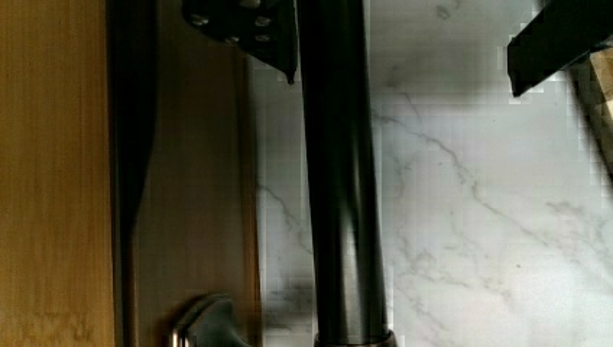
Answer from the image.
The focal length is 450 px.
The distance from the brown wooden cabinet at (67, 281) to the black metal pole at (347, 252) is 7.4 centimetres.
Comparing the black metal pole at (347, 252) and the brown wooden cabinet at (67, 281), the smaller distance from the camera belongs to the brown wooden cabinet.
